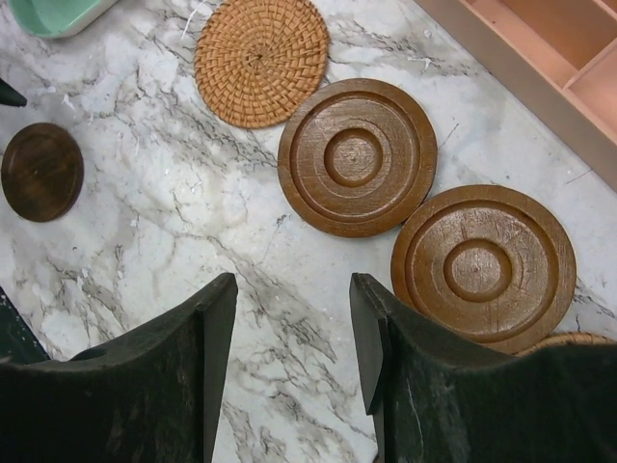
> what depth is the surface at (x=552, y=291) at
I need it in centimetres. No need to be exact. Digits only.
23
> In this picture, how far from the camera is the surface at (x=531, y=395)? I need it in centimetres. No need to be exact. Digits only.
4
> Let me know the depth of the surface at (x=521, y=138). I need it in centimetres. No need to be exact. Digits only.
24
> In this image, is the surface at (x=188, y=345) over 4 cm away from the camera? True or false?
true
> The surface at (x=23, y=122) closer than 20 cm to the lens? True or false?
false
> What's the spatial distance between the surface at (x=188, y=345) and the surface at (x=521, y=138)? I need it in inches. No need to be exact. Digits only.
9
